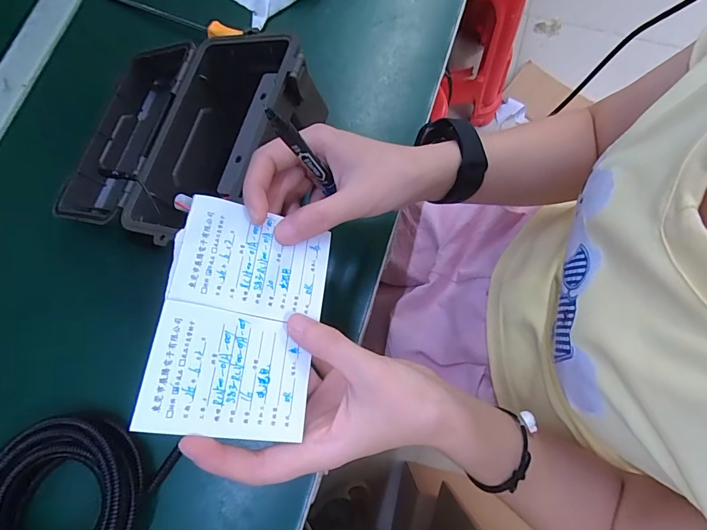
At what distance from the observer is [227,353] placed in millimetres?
215

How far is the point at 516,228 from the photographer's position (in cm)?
45.3

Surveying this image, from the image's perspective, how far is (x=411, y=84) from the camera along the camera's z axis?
411 mm

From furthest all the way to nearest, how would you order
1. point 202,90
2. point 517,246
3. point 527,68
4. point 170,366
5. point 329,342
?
point 527,68 → point 517,246 → point 202,90 → point 329,342 → point 170,366

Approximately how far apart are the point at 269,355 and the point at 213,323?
36mm

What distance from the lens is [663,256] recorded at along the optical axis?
189mm

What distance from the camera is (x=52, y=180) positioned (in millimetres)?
423

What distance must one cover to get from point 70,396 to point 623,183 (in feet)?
2.043

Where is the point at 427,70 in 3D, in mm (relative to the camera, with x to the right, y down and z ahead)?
(79, -206, 418)

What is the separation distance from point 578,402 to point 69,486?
38.3 cm

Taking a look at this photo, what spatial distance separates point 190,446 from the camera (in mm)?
192

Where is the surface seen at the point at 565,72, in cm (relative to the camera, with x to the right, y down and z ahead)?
(62.7, -57.0, 116.8)

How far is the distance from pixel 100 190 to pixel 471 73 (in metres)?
0.882

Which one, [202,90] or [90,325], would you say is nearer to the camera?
[202,90]

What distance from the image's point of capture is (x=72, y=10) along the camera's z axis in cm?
43.0

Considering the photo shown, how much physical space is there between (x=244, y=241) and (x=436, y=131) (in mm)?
181

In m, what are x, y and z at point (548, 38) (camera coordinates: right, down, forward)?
(0.565, -0.658, 1.144)

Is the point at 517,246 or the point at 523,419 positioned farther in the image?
the point at 517,246

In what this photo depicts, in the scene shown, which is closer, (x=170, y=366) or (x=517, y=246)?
(x=170, y=366)

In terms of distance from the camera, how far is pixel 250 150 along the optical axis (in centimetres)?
27.5

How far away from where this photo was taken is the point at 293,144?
0.215 m

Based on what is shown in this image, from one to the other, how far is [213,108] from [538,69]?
1.106m

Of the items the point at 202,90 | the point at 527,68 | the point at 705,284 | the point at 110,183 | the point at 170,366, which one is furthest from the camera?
the point at 527,68
